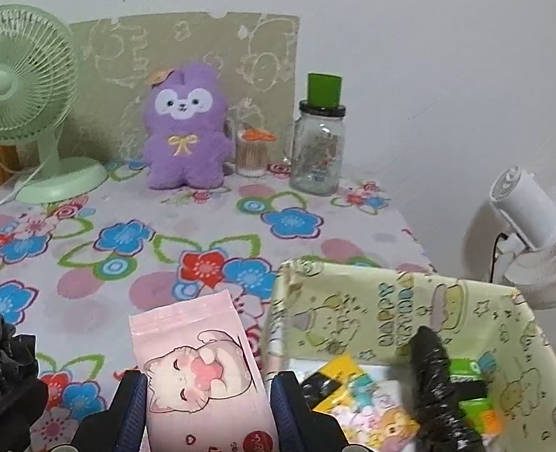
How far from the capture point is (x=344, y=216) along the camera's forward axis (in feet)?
1.826

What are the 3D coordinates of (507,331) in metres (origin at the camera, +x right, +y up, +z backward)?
(0.184, -0.072, -0.253)

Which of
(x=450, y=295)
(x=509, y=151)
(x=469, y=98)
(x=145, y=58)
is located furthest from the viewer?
(x=509, y=151)

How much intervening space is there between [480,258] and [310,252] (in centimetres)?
63.2

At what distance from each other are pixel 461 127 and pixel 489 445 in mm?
653

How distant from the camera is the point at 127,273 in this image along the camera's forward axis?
1.272 feet

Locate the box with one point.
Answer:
[540, 356]

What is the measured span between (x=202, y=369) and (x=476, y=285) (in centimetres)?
22.6

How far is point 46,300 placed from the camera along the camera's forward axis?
13.15 inches

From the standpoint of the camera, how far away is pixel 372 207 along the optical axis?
596 millimetres

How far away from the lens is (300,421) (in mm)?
87

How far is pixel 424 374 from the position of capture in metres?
0.213

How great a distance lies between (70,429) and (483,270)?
0.957 m

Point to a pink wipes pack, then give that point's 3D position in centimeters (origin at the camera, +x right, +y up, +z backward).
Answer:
[212, 406], at (-1.9, -5.4, -10.5)

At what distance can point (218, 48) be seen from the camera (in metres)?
0.626

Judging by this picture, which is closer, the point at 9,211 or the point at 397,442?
the point at 397,442

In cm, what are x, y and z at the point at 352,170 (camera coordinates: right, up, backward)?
(14.6, 10.9, -73.3)

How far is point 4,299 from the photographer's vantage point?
1.069 ft

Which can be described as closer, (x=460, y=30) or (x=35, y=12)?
(x=35, y=12)
